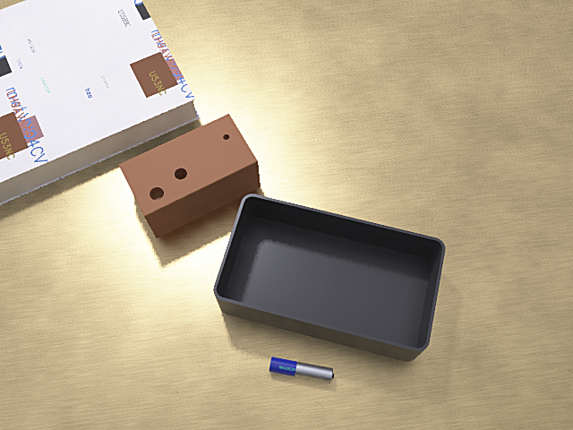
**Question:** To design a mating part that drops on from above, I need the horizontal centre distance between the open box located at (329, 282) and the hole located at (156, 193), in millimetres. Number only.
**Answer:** 136

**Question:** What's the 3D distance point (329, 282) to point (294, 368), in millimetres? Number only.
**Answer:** 70

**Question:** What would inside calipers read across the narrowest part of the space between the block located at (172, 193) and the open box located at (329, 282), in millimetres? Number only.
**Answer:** 19

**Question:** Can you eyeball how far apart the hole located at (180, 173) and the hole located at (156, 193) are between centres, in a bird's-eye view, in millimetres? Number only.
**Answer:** 23

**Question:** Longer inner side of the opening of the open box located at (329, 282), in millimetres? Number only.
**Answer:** 145

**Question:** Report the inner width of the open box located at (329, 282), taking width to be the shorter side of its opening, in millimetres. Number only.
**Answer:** 78

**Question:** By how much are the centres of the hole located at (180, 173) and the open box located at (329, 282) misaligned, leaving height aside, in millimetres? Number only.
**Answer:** 130

